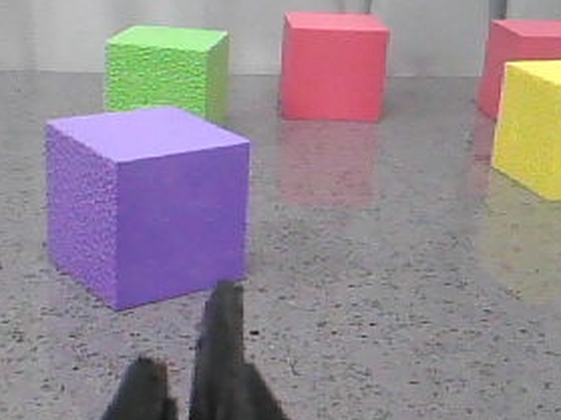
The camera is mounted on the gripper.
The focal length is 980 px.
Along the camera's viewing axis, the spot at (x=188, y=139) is 378 millimeters out.
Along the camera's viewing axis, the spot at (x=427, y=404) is 323 millimeters out.
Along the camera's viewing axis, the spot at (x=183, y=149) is 365 millimeters out.
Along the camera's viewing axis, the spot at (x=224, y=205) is 383 millimeters out.
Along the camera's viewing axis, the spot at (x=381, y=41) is 631 millimeters out.
